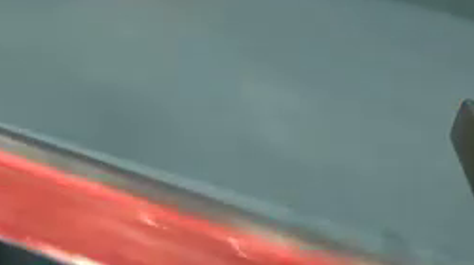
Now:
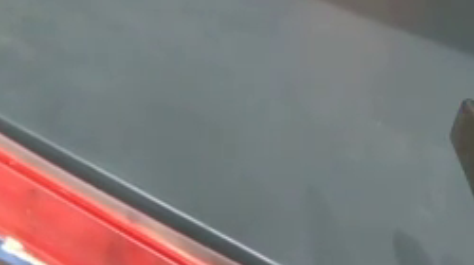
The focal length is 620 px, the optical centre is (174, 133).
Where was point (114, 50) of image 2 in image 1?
out of view
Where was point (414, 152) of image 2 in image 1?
[125, 30]
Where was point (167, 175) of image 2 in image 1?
out of view
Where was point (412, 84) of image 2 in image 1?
out of view
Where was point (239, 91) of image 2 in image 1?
out of view
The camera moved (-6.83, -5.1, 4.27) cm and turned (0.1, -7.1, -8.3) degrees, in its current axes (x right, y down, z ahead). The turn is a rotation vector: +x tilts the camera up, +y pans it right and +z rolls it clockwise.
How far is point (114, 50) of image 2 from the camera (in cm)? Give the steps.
Same point in image 1: out of view, so can't triangulate
Depth by eye ≈ 24.7 cm
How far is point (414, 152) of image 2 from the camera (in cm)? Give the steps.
Same point in image 1: (125, 30)
Lens distortion: small
With the camera's turn undone = (125, 30) rotated by (-0.1, 7.1, 8.3) degrees = (217, 31)
Parallax in x = 217 - 414 = -197 px
Pixels from centre = 217 - 174 = 43 px
Depth = (focal length · move right - pixels from centre · move ahead) / parallax = (620 · (-6.83) - 43 · 4.27) / (-197) = (-4234.6 - 183.61) / (-197) = -4418.21 / (-197) = 22.4 cm
